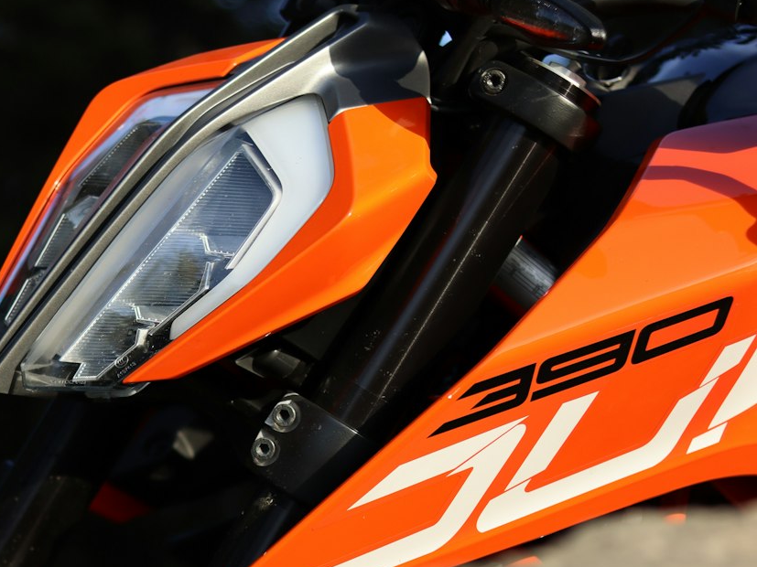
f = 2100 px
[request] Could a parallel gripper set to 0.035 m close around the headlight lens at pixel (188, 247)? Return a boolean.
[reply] False
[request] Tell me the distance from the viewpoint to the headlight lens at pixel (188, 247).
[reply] 123.6 cm
